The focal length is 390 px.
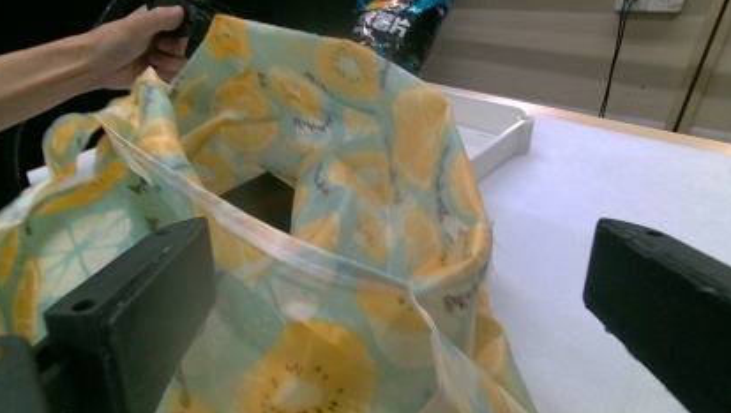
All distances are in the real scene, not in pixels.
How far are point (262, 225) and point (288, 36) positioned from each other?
15.5 cm

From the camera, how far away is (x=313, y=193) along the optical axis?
22.9 centimetres

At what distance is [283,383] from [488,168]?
30.4cm

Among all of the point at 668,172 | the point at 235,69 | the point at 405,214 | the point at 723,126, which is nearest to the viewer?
the point at 405,214

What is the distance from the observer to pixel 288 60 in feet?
0.782

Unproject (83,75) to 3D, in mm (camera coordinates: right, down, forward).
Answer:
(-273, -128, 367)

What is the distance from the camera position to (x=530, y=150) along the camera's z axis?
1.325 feet

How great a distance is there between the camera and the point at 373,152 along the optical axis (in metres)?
0.231

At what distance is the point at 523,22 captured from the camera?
57.56 inches

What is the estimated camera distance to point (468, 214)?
14.3cm

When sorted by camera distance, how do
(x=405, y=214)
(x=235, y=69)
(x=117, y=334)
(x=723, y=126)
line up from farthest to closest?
(x=723, y=126) > (x=235, y=69) > (x=405, y=214) > (x=117, y=334)

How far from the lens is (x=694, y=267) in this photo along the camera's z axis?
0.068 metres

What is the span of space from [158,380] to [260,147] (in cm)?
23.9

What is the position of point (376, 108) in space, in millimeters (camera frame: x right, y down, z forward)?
(7, -56, 219)

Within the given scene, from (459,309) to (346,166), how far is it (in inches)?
5.32

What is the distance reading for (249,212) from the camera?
0.904 feet

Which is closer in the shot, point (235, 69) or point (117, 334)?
point (117, 334)

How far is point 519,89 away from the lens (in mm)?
1592

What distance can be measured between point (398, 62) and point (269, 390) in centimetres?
41.0

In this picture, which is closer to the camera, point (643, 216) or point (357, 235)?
point (357, 235)

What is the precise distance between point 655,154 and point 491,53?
1.390 m

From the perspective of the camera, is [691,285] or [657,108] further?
[657,108]

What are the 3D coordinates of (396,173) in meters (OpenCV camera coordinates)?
(0.017, -0.018, 0.214)
